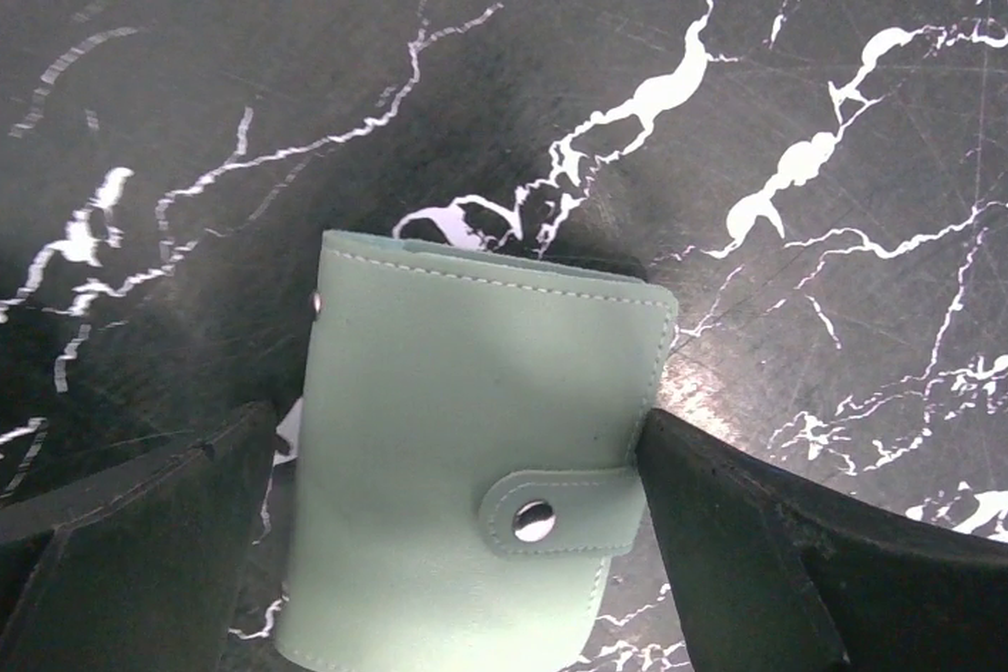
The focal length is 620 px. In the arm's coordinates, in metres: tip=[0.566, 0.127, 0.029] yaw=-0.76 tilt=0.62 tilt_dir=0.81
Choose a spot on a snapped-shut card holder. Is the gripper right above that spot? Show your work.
Snapped-shut card holder: pixel (476, 470)
Where the gripper would land: (453, 420)
Offset right in the image ≈ 0.005 m
Offset up in the image ≈ -0.002 m
Image right, in the arm's axes = (cos(yaw), sin(yaw)) = (cos(-0.76), sin(-0.76)) = (0.725, -0.689)
Image up, in the arm's axes = (-sin(yaw), cos(yaw)) = (0.689, 0.725)
Move = offset right · image right + offset up · image up = 0.005 · (0.725, -0.689) + (-0.002) · (0.689, 0.725) = (0.002, -0.005) m
Target = tip + move = (0.566, 0.127) + (0.002, -0.005) = (0.568, 0.122) m
Distance to move = √(0.002² + (-0.005)²) = 0.005 m
Lined up (within 0.02 m)? 0.005 < 0.02, so yes
